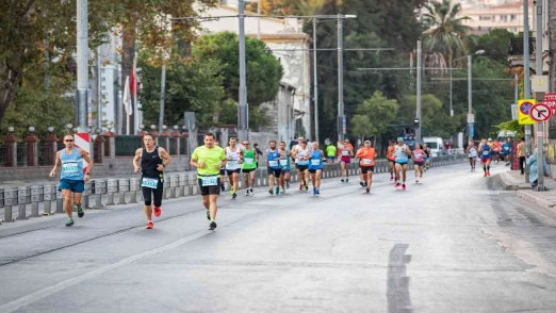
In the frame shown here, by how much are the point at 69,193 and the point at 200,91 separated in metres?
52.3

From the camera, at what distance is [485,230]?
76.9 ft

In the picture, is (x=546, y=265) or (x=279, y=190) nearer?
(x=546, y=265)

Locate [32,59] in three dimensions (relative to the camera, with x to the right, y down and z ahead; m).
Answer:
(-9.41, -3.74, 51.03)

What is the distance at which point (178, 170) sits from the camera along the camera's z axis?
73831 millimetres

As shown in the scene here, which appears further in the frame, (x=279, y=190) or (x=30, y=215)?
(x=279, y=190)

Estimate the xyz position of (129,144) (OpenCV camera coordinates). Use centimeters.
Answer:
(-761, -63, 6815)

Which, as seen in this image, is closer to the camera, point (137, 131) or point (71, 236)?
point (71, 236)

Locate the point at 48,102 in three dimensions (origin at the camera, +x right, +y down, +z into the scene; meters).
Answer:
(-10.51, -2.46, 60.94)

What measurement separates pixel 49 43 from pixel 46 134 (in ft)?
33.7

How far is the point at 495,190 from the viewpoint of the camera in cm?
4573

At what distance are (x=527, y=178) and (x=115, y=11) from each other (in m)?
15.9

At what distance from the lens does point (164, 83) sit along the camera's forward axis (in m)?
71.3

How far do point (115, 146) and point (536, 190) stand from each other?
30.9m

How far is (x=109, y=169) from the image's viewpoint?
6521 cm

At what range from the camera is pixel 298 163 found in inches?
1666

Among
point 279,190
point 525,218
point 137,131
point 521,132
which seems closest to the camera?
point 525,218

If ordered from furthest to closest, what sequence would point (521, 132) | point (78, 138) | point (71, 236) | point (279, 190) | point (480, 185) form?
1. point (521, 132)
2. point (480, 185)
3. point (279, 190)
4. point (78, 138)
5. point (71, 236)

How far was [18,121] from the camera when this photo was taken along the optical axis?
58.9 meters

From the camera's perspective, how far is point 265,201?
35.1 meters

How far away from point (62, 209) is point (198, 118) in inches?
1824

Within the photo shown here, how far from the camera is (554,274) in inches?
602

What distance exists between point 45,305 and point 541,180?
2981 cm
